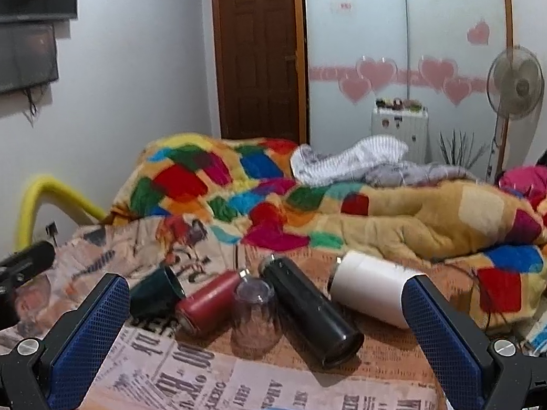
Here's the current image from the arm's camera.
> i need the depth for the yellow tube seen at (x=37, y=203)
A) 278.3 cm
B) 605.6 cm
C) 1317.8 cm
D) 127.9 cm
D)
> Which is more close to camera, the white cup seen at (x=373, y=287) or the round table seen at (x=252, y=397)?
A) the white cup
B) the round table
B)
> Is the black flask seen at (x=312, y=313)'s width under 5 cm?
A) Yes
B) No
B)
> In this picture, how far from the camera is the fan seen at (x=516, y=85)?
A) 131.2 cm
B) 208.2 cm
A)
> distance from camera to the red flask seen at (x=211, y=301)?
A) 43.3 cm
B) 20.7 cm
A)
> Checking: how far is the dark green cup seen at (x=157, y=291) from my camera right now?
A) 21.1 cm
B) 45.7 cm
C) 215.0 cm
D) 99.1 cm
B)
